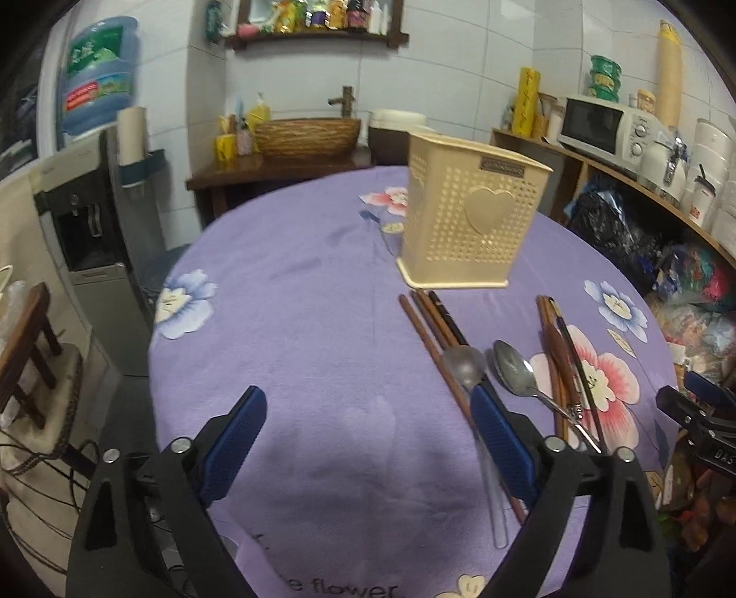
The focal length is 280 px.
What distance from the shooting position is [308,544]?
4.39 inches

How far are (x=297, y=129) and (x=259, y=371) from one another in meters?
0.776

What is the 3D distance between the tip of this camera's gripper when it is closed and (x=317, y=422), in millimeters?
69

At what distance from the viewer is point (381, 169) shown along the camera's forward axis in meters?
0.617

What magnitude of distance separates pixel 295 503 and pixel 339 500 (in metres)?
0.025

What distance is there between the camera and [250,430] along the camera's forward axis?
0.090 m

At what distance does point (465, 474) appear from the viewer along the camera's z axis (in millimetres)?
151

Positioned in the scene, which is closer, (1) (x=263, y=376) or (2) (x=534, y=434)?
(2) (x=534, y=434)

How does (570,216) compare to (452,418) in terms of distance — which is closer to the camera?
(452,418)

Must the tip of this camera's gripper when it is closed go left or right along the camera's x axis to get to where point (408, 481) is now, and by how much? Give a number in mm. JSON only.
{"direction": "right", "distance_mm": 24}

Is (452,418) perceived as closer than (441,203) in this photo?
Yes

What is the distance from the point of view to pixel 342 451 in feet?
0.528

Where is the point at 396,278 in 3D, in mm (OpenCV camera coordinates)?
(30, -34, 308)

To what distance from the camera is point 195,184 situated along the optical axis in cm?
70.3

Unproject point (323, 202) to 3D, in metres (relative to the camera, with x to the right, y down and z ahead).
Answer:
(-0.080, -0.187, 0.468)

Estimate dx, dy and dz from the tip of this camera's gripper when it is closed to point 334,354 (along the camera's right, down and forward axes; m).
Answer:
(-0.027, 0.002, 0.090)

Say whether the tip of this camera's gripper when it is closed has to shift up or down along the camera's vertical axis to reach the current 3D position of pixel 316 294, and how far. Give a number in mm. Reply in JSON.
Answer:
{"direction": "up", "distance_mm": 49}

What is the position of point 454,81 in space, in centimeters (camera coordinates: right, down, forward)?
(40.0, -106.4, 95.4)

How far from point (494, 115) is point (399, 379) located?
1479 millimetres

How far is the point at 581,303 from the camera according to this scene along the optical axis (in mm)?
309

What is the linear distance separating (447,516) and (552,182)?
54.35 inches

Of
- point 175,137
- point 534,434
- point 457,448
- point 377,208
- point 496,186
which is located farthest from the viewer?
point 175,137

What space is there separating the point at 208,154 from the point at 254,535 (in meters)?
1.156

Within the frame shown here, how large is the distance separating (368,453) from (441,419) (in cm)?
5.7

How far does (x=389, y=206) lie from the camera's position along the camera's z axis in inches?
18.79

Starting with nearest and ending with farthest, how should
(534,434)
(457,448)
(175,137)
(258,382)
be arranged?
(534,434)
(457,448)
(258,382)
(175,137)

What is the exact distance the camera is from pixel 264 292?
10.68 inches
